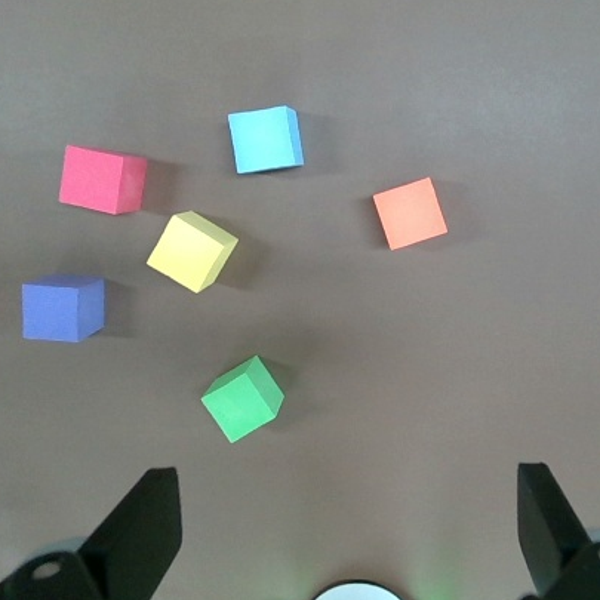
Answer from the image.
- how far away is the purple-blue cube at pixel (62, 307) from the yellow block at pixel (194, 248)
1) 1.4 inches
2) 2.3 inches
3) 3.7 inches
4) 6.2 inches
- 4
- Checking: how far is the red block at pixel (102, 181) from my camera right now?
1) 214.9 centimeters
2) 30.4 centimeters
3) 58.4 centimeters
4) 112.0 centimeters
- 3
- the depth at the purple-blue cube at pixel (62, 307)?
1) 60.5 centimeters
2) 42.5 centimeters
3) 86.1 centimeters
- 1
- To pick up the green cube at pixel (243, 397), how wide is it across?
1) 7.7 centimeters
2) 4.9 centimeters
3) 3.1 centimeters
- 1
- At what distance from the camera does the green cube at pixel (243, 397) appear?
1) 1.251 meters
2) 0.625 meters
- 2
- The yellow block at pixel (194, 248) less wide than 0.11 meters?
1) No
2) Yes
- 2
